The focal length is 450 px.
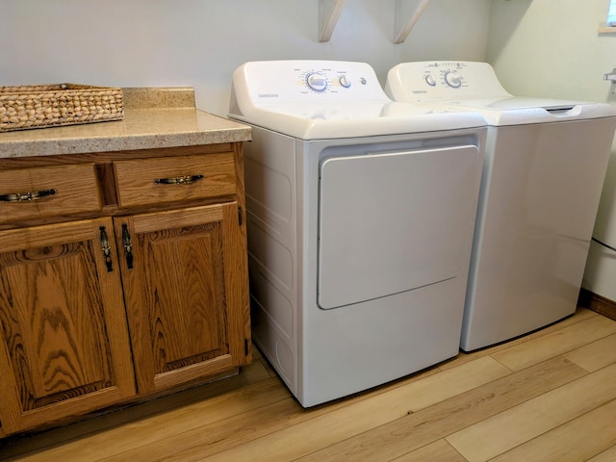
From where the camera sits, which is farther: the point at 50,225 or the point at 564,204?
the point at 564,204

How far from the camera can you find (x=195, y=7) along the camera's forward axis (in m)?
1.73

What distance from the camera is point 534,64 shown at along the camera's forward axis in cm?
222

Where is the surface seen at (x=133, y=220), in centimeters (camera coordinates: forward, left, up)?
(122, 48, 3)

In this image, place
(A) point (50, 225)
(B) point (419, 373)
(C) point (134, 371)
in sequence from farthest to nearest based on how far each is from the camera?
(B) point (419, 373) > (C) point (134, 371) > (A) point (50, 225)

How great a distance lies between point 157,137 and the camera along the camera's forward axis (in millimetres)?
1164

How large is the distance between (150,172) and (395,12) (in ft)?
5.14

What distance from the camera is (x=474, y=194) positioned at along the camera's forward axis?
1551 millimetres

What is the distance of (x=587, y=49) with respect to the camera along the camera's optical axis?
1965mm

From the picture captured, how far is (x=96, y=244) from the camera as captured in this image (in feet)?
3.93

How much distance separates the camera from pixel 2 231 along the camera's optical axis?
108 centimetres

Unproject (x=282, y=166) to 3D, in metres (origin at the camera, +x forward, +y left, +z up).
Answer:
(1.37, 0.08, 0.20)

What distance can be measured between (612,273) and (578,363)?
526mm

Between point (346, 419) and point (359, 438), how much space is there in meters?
0.09

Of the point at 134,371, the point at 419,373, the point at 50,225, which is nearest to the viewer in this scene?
the point at 50,225

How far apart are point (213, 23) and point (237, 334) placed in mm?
1213

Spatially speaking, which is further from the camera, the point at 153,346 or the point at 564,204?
the point at 564,204

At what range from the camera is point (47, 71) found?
1.56 meters

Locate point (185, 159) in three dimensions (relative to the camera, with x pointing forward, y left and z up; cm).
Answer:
(124, 34, 20)

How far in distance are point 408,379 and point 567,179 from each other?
0.99 metres

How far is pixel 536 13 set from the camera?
7.07ft

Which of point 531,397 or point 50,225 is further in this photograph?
point 531,397

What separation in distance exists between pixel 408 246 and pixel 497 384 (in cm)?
65
